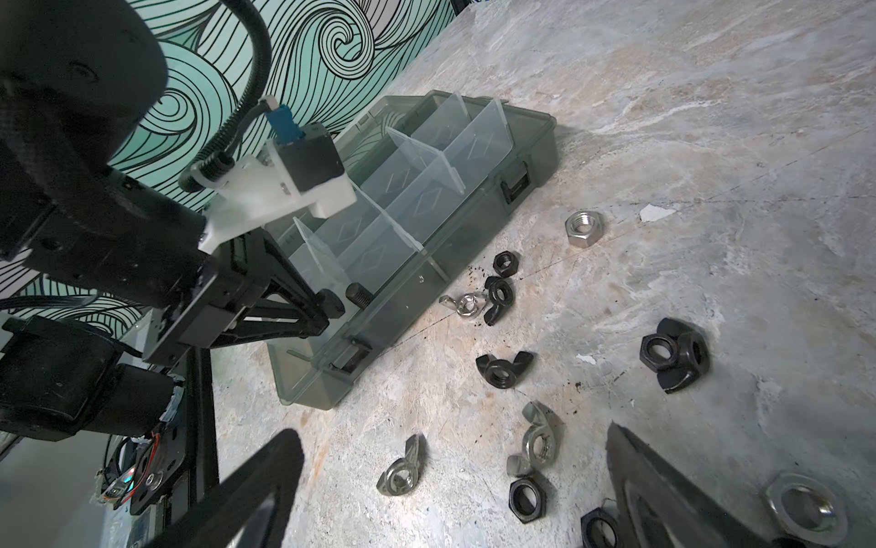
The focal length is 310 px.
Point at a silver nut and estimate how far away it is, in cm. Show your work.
Position in the image: (585, 221)
Edge pixels: (584, 210), (584, 248)
Span in the image = 248 - 210 = 38 px
Physical span: about 2.8 cm
Depth = focal length * physical span / span in the image = 310 * 2.8 / 38 = 22.8 cm
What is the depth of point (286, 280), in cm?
20.6
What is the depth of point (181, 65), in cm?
47.3
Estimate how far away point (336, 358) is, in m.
0.233
